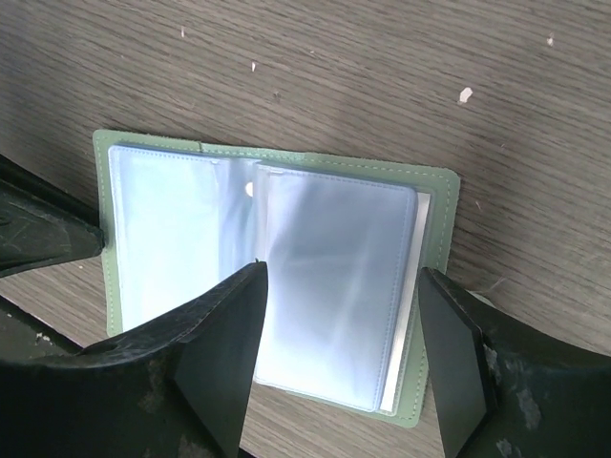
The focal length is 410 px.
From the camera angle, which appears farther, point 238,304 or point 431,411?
point 431,411

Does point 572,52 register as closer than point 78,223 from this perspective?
Yes

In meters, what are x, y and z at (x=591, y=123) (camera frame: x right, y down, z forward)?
(0.090, -0.033, 0.120)

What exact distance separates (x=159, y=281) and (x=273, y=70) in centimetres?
10.7

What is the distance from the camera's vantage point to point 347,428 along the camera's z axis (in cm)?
18.1

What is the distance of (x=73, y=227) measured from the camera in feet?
0.614

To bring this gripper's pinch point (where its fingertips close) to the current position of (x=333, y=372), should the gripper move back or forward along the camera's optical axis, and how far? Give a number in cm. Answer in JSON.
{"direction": "forward", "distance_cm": 2.2}

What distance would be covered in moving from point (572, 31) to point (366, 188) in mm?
81

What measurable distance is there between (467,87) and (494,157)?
25 millimetres

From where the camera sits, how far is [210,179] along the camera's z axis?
174mm

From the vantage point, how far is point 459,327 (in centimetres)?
9.2

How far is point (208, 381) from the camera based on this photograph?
0.308 ft

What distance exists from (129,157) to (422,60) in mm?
129

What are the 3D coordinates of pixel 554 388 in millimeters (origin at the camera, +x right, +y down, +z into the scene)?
(32, 20, 49)

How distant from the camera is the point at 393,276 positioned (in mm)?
153

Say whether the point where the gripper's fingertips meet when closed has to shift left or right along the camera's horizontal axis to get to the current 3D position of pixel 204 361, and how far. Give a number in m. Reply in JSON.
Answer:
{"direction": "left", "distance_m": 0.034}

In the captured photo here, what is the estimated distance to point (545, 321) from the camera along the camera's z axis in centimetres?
13.7

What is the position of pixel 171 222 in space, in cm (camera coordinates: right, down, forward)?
(-5.8, -0.3, 18.6)

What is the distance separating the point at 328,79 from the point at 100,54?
0.107m

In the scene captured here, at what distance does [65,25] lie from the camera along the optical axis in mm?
194

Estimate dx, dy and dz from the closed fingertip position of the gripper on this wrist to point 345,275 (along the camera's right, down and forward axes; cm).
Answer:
(0.3, 0.0, 1.0)

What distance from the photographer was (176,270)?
190 millimetres

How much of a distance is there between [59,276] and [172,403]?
0.627ft

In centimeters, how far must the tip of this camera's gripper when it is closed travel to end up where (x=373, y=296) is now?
1.9

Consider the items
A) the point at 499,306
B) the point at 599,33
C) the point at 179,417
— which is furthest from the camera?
the point at 499,306

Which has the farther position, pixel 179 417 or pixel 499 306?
pixel 499 306

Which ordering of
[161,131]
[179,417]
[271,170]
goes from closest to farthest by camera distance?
1. [179,417]
2. [271,170]
3. [161,131]
